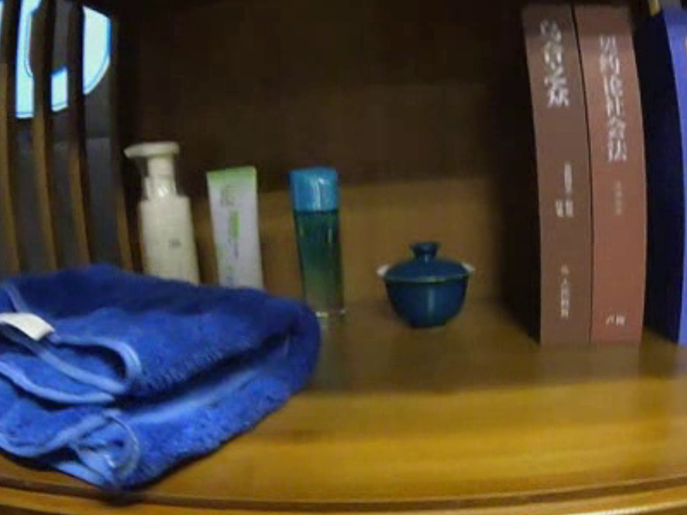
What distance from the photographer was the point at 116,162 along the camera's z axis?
506 millimetres

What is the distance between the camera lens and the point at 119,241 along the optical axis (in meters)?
0.500

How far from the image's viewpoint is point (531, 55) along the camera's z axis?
33.3cm

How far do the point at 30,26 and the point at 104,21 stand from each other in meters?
0.145

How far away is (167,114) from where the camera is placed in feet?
1.757

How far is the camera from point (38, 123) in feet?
1.258

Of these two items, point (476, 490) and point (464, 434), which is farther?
point (464, 434)

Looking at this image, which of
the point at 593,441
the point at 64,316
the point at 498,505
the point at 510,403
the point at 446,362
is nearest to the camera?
the point at 498,505

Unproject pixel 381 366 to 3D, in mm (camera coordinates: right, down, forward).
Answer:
(23, 76, 341)

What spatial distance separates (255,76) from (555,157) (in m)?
0.310

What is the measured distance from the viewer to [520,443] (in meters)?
0.221

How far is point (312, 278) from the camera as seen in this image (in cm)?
45.5

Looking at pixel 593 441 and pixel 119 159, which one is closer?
pixel 593 441

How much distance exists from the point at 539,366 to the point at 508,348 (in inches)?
1.60

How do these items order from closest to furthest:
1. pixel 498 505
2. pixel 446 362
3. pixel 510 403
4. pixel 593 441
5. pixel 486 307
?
pixel 498 505 → pixel 593 441 → pixel 510 403 → pixel 446 362 → pixel 486 307

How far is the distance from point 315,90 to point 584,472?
44.5cm

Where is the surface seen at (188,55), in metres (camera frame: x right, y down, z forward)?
(-0.156, -0.237, 0.523)

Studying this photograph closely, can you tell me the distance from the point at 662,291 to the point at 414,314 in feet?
0.607

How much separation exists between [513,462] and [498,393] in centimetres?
7.8

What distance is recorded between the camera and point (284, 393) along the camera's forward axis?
0.295 meters

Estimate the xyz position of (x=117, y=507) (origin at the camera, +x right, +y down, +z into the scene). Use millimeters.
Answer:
(-94, 112, 194)

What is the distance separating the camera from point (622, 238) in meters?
0.342

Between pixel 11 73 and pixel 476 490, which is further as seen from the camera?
pixel 11 73
